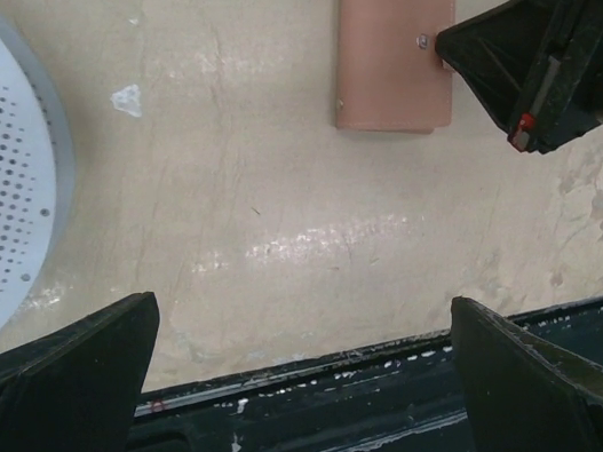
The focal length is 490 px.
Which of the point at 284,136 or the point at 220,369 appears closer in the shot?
the point at 284,136

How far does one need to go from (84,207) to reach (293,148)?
0.12 m

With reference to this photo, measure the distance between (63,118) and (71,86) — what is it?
0.02m

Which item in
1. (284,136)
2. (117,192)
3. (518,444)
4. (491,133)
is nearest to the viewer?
(518,444)

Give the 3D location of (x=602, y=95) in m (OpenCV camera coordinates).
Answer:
(0.123, -0.053, 0.192)

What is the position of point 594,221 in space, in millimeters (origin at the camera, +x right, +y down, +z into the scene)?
(248, -4, 400)

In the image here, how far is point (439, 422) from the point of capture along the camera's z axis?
15.23 inches

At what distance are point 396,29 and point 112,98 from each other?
168 mm

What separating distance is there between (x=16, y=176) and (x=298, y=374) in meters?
0.22

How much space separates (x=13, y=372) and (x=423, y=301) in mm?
314

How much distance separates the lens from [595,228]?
0.40 m

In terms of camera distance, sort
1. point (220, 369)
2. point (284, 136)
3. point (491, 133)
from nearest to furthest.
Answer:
point (284, 136) → point (220, 369) → point (491, 133)

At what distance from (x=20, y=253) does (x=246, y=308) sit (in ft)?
0.47

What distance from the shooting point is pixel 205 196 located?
0.978ft

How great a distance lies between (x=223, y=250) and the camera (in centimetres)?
30.9

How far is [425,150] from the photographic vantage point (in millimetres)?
336

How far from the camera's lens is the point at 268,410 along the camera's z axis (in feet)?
1.12

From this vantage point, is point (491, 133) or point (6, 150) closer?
point (6, 150)

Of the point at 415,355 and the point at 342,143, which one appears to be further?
the point at 415,355

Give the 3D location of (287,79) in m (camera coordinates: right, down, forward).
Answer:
(-0.008, -0.088, 0.297)

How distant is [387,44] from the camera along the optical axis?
292 mm

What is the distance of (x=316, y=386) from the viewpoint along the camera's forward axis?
1.147 ft

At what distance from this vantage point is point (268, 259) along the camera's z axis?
320 millimetres
